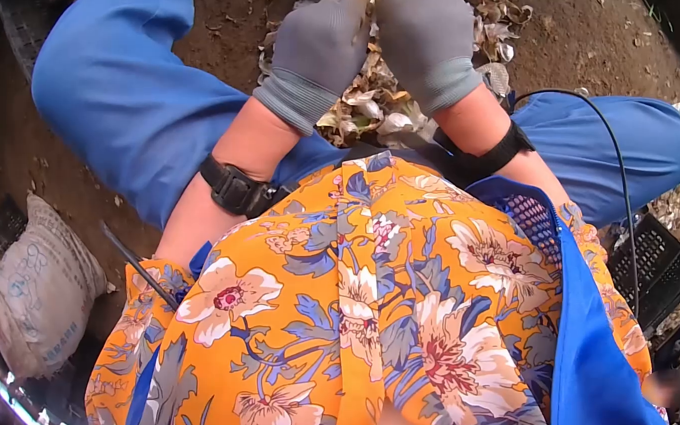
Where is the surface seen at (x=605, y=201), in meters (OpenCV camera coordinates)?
(0.309, -0.006, 0.265)

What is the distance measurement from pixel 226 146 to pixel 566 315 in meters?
0.279

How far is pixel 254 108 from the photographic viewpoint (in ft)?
0.830

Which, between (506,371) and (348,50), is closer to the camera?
(506,371)

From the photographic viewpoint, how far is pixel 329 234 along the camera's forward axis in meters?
0.167

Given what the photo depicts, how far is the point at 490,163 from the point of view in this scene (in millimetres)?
259

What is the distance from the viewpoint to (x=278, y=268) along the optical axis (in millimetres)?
161

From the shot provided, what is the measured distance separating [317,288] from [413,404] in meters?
0.076

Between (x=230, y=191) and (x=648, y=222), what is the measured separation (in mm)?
1224

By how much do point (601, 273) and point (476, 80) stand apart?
0.223 metres

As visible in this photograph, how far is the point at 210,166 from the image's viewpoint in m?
0.267

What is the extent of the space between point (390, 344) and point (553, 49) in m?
0.678

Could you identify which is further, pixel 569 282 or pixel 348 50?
pixel 348 50

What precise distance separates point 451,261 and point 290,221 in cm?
9.8

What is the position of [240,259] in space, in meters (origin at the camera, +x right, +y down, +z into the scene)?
(-0.054, 0.025, 0.158)

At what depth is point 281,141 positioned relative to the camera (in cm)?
25.9

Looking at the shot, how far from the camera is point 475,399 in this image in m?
0.114

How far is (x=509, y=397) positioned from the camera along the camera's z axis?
0.105 m

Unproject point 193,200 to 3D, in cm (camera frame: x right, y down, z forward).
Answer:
(-13.8, -0.8, 26.4)

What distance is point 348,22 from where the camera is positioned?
0.204 m
